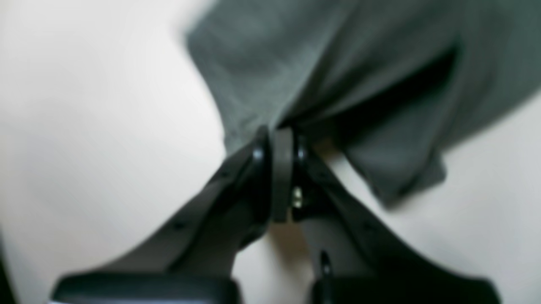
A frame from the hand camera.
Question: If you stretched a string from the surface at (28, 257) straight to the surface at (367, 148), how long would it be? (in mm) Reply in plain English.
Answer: ~336 millimeters

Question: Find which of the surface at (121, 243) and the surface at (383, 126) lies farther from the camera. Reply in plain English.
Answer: The surface at (121, 243) is further away.

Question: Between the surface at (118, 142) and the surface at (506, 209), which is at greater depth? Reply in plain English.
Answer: The surface at (118, 142).

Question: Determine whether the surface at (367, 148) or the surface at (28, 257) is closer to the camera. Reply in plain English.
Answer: The surface at (367, 148), by the look of it.

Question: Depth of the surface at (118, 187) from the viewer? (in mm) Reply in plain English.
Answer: Maybe 198 millimeters.

